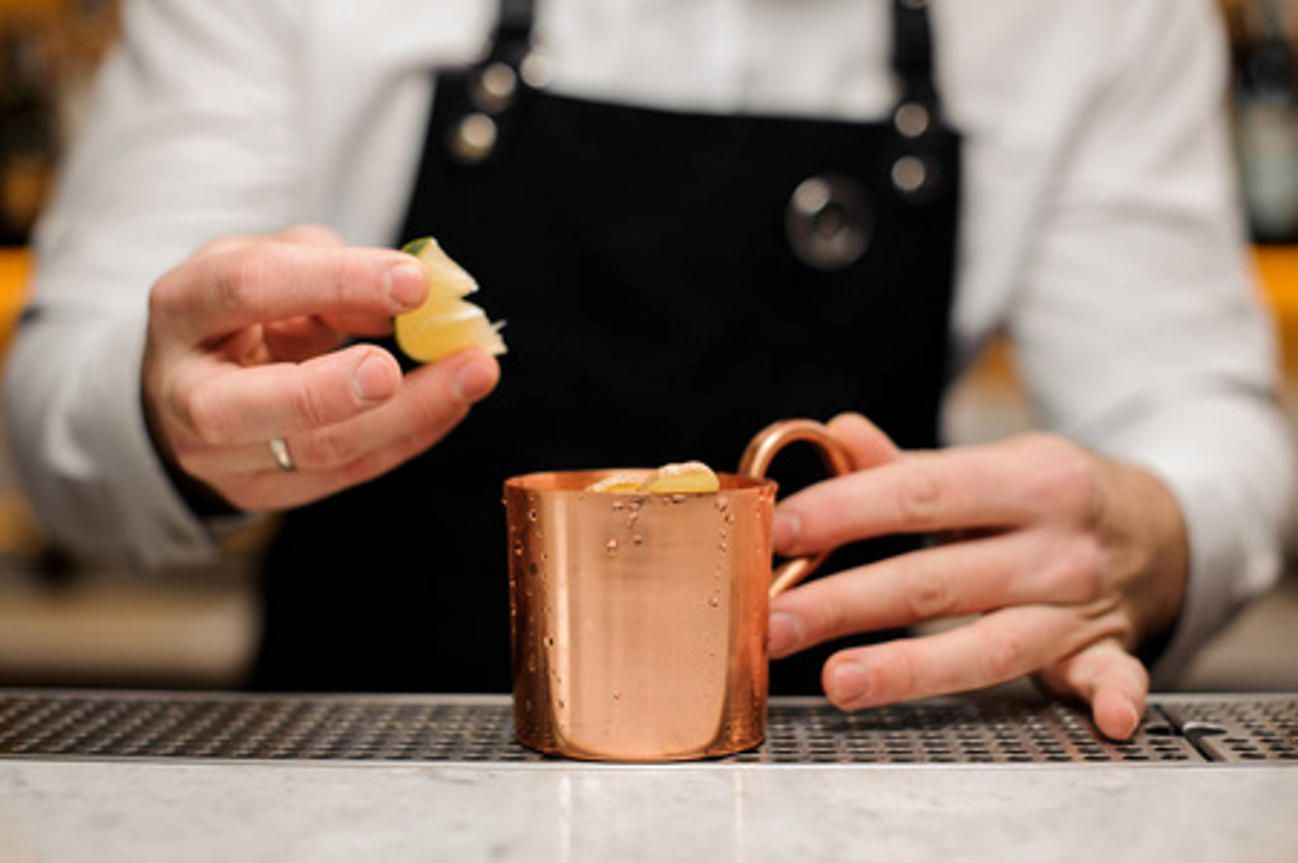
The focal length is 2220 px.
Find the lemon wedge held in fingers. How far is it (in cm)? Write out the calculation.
Pixel: (444, 312)
Edge pixels: (424, 237), (453, 352)
Apparent size = √((453 − 424)² + (352 − 237)²) = 119 px
Physical size ≈ 3.9 cm
Distance from the camera = focal length × physical size ÷ apparent size = 2220 × 3.9 ÷ 119 = 72.8 cm
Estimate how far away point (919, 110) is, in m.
1.067
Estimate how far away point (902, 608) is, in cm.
78.6
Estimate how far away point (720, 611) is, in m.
0.689
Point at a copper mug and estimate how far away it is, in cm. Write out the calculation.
Pixel: (649, 608)
Edge pixels: (542, 752), (790, 421)
Apparent size = √((790 − 542)² + (752 − 421)²) = 414 px
Physical size ≈ 12.8 cm
Distance from the camera = focal length × physical size ÷ apparent size = 2220 × 12.8 ÷ 414 = 68.6 cm
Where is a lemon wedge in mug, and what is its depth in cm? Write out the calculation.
Pixel: (666, 481)
Edge pixels: (588, 487), (715, 476)
Apparent size = √((715 − 588)² + (487 − 476)²) = 127 px
Physical size ≈ 3.9 cm
Distance from the camera = focal length × physical size ÷ apparent size = 2220 × 3.9 ÷ 127 = 68.2 cm
